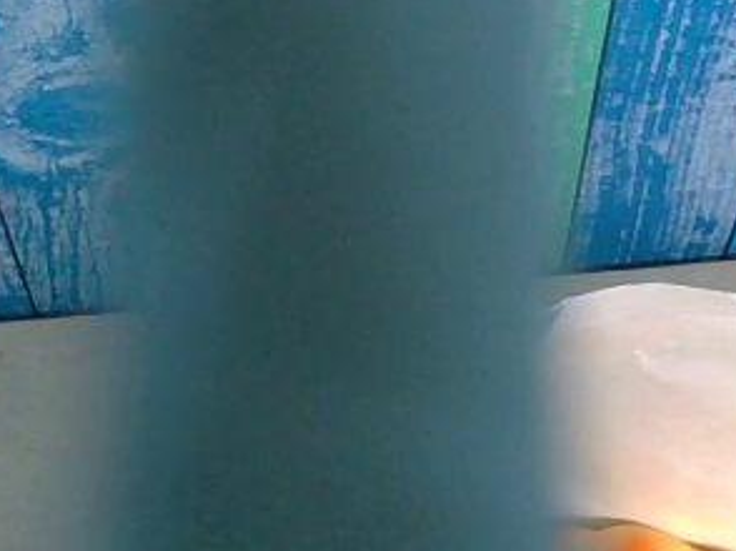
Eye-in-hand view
depth of the point at (103, 519)
(in millimetres)
Answer:
429
How far is the point at (113, 229) located from the point at (719, 184), in millimetres?
Answer:
313
I want to know how far the point at (98, 394) is from the point at (559, 121). (in millimetres)
Answer:
256
Under 300mm from the camera, the point at (98, 394)?
Answer:
Nope.
What's the range from the camera to the point at (113, 229), in millimetres?
Answer:
489
